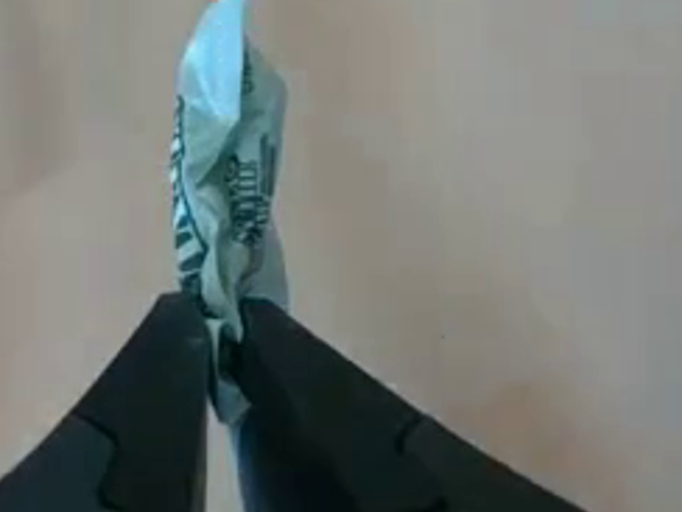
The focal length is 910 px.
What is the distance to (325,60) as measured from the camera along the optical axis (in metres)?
0.178

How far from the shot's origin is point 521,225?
0.507 ft

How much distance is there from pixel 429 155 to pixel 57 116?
96mm

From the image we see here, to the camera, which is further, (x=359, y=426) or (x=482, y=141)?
(x=482, y=141)

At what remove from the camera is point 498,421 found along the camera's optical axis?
0.150 meters

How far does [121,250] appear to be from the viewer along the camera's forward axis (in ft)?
0.629

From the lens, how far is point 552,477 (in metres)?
0.145

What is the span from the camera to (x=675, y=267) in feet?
0.472

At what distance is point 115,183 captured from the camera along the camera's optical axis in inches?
7.74

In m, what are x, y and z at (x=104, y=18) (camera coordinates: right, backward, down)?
(-0.056, -0.209, -0.057)

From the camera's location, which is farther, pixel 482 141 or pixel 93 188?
pixel 93 188

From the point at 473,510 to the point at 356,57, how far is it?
123 millimetres

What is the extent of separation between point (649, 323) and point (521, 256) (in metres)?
0.021

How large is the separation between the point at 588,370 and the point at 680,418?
1.3 centimetres

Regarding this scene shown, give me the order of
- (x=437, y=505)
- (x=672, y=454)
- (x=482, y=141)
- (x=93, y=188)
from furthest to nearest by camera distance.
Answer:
(x=93, y=188), (x=482, y=141), (x=672, y=454), (x=437, y=505)

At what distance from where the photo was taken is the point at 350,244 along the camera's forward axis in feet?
0.550

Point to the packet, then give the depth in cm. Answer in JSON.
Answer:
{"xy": [219, 325], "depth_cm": 9.8}

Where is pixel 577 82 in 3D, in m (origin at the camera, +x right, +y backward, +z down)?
(0.037, -0.155, -0.028)
